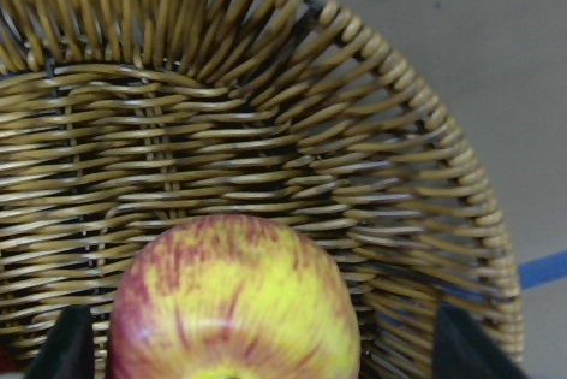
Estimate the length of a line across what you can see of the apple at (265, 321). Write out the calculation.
Real size ≈ 6.6 cm
Endpoints: (111, 321), (356, 321)
Size in pixels = 356 - 111 = 245 px
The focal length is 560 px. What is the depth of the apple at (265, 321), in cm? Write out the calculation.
Distance from the camera = focal length * real size / size in pixels = 560 * 6.6 / 245 = 15.1 cm
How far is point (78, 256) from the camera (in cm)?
19.9
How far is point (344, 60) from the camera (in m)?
0.156
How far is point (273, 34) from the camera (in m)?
0.159
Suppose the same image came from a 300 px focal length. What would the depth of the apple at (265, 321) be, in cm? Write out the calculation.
Distance from the camera = focal length * real size / size in pixels = 300 * 6.6 / 245 = 8.1 cm
